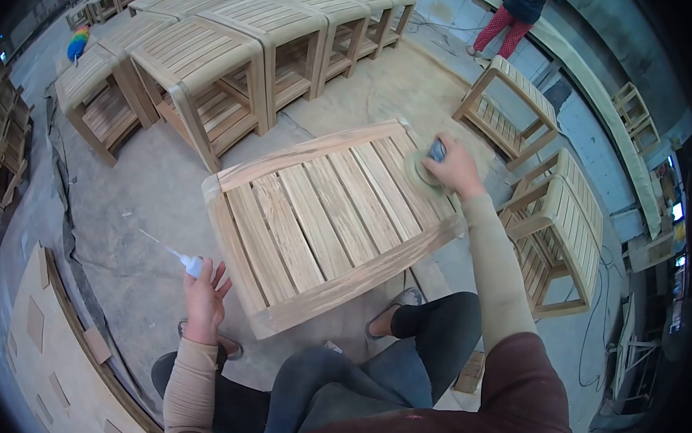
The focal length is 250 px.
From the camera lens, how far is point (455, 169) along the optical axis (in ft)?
1.264

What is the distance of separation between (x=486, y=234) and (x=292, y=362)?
54.6 cm

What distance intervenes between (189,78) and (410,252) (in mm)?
680

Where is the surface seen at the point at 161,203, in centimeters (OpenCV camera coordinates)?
(-73.1, -5.2, 77.3)

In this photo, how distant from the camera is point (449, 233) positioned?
0.469m

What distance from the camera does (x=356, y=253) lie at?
41.5 cm

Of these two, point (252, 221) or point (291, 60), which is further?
point (291, 60)

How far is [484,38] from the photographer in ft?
5.127

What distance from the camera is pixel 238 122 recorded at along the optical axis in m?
0.807

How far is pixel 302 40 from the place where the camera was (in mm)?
1065

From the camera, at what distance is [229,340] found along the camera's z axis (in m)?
0.648

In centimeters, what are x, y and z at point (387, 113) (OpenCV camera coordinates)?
(21.3, -51.7, 115.3)

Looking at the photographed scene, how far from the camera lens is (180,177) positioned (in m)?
0.822

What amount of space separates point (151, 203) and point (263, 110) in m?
0.594

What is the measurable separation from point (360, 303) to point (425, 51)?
1850 millimetres

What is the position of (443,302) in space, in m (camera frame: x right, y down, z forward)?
(0.216, 0.187, 0.483)

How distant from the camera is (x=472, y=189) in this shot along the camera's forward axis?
358mm

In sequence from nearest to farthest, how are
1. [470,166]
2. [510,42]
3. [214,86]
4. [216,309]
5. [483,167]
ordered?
[216,309], [470,166], [214,86], [483,167], [510,42]

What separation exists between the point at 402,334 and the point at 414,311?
0.080m

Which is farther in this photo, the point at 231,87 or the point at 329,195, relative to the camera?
the point at 231,87

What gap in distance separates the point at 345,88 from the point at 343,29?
0.516m

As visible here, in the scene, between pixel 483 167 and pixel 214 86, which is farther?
pixel 483 167

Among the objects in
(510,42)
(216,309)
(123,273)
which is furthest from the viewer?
(510,42)
